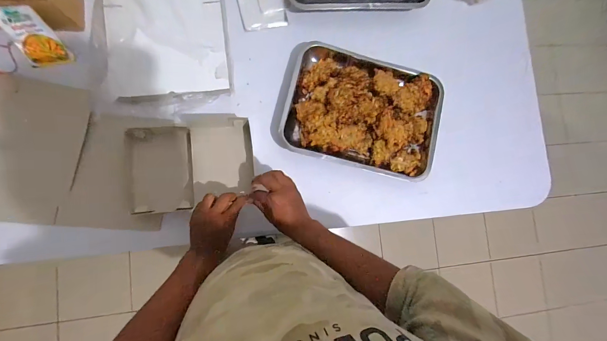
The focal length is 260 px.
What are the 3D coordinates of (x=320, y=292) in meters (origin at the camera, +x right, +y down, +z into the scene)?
(0.018, 0.130, 0.277)

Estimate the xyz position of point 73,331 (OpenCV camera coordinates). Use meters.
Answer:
(-0.995, 0.699, 1.134)

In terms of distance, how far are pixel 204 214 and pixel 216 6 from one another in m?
0.45

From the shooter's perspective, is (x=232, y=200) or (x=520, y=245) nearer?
(x=232, y=200)

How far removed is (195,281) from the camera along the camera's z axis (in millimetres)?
401

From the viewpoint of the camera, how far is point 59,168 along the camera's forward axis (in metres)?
0.53

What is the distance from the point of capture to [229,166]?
551mm

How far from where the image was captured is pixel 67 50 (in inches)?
21.18

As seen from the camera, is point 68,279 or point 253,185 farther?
point 68,279

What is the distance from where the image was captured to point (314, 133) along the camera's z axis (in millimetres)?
563

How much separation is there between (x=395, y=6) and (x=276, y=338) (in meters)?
0.73

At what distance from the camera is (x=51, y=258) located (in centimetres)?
51.9

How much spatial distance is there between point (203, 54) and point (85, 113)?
0.859ft

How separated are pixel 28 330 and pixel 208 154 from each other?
4.414 feet

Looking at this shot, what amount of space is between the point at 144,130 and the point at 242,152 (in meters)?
0.21

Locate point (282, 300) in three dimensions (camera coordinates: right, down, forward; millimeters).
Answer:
(-21, 129, 260)

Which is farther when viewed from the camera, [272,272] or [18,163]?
[18,163]

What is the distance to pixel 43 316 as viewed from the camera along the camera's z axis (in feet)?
3.69

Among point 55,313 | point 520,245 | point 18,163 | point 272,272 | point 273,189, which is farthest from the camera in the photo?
point 520,245

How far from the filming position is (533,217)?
4.058 feet

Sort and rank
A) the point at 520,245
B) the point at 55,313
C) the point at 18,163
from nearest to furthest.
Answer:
1. the point at 18,163
2. the point at 55,313
3. the point at 520,245

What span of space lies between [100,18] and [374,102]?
23.21 inches

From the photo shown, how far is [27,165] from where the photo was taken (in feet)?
1.72
